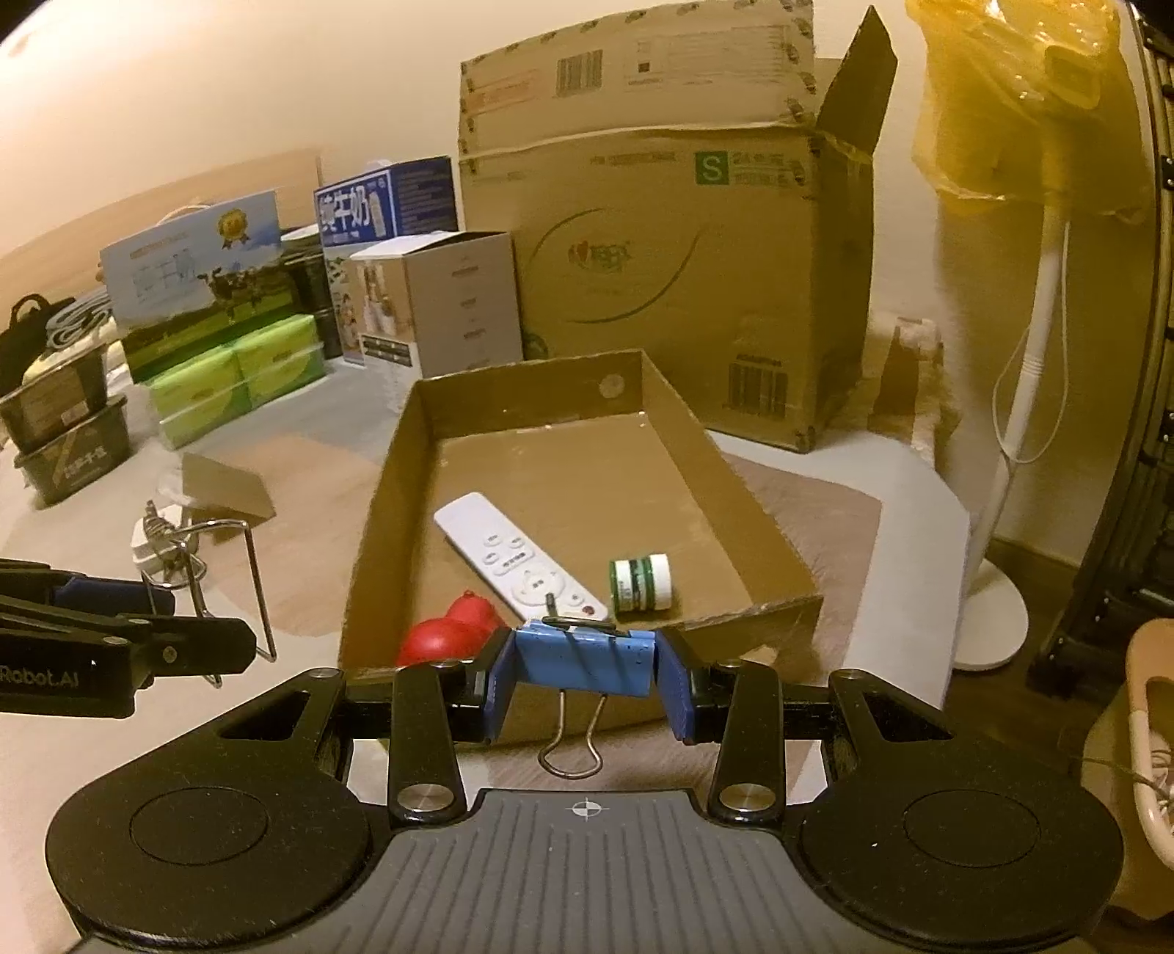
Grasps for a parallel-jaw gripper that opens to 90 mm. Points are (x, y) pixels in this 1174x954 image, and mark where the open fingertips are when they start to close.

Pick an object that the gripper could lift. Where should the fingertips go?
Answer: [[604, 566], [682, 638]]

